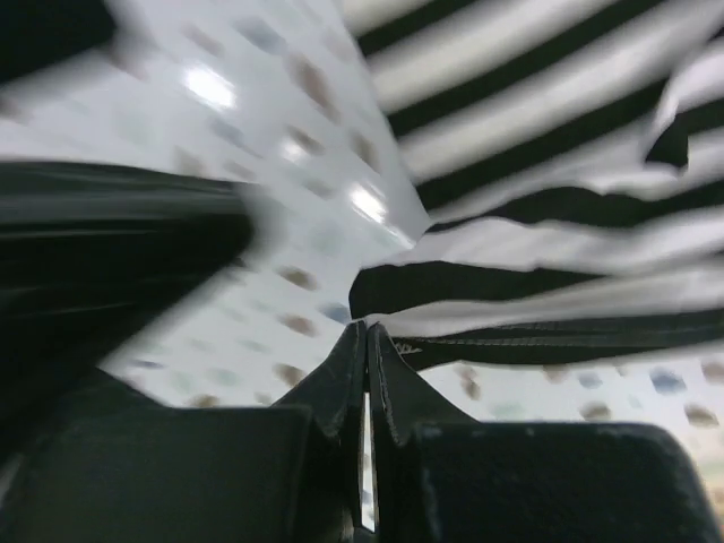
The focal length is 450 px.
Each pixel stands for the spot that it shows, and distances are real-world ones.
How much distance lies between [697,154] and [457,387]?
167 mm

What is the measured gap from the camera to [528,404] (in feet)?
0.866

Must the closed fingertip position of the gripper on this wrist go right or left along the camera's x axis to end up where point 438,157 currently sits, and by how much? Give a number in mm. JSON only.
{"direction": "right", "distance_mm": 33}

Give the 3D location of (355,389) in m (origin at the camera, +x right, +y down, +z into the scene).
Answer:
(-0.003, 0.022, 0.089)

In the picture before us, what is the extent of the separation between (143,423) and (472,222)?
0.654 feet

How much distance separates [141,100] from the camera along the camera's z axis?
0.704 feet

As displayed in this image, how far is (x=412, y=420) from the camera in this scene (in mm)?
72

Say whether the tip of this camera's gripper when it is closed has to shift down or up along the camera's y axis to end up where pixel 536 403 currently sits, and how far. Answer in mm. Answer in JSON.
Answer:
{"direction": "down", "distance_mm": 56}

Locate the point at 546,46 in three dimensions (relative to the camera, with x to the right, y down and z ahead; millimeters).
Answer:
(74, -97, 185)

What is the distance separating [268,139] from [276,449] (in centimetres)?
20.5

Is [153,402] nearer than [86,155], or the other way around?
[86,155]

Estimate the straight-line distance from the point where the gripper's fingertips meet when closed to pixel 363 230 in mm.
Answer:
91

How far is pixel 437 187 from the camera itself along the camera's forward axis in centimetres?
21.6

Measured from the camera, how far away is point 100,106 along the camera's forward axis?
219mm

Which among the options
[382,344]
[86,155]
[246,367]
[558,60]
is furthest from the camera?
[246,367]

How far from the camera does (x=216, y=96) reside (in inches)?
8.27

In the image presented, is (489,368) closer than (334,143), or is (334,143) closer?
(334,143)

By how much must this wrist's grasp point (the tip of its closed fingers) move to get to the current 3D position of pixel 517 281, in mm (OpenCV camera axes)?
(72, -17, 66)

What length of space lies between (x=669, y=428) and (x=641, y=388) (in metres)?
0.036

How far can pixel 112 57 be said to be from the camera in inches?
8.18

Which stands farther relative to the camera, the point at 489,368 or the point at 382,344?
the point at 489,368

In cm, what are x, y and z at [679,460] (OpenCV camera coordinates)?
(2.2, 1.3, 3.2)

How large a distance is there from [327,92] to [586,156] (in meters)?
0.122

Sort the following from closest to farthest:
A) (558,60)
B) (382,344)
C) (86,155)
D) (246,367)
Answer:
(382,344) → (558,60) → (86,155) → (246,367)

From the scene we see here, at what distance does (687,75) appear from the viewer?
18.2cm

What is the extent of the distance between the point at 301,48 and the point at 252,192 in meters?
0.073

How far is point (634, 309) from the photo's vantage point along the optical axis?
0.730 feet
